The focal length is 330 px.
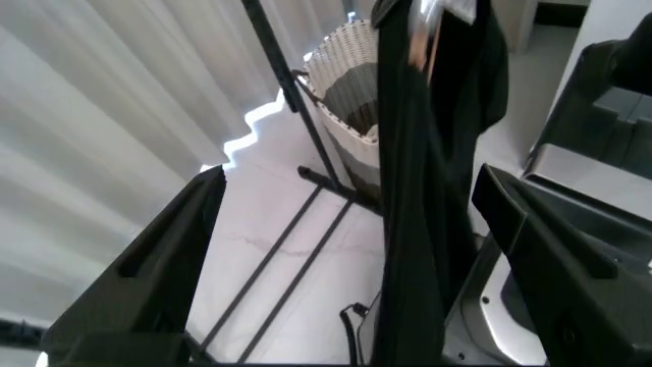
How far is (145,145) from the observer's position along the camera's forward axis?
3.932ft

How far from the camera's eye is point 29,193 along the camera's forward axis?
983 mm

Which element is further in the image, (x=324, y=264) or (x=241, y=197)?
(x=241, y=197)

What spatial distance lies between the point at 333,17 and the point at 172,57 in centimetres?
88.7

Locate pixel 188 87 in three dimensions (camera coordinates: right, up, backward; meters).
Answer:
(-0.504, 0.374, -1.242)

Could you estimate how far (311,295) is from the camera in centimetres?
105.0

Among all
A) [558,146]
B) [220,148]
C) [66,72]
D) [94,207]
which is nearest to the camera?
[558,146]

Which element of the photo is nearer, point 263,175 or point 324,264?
point 324,264

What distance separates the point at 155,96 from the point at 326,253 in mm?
810

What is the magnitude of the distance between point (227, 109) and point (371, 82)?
626 mm

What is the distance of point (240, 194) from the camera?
52.81 inches

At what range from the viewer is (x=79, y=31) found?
918 millimetres

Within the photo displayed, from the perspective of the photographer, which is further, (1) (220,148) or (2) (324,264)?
(1) (220,148)

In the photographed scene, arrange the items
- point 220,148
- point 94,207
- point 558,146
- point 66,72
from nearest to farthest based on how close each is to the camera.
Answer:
point 558,146 → point 66,72 → point 94,207 → point 220,148

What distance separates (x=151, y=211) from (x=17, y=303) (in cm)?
47.9

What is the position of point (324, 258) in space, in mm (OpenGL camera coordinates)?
(5, -240, -1104)

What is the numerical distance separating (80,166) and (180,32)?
0.557m

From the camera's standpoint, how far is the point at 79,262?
1.175 m

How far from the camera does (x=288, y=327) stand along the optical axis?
3.322 feet

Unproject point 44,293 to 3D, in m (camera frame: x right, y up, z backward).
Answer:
(-0.950, -0.363, -1.121)

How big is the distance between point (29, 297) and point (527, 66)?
1994mm

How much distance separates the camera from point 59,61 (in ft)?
2.984

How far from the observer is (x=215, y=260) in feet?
3.967
